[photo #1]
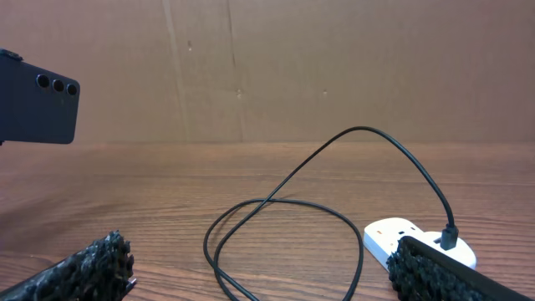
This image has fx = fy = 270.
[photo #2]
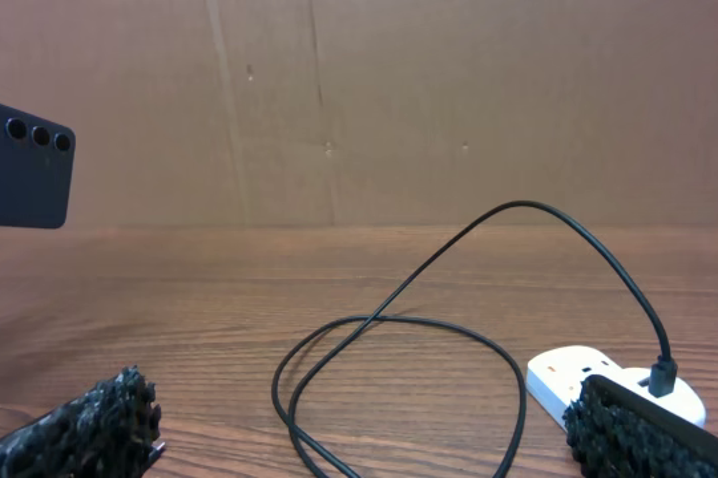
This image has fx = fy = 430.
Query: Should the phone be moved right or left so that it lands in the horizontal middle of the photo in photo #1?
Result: Right
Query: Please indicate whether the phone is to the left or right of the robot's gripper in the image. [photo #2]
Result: Left
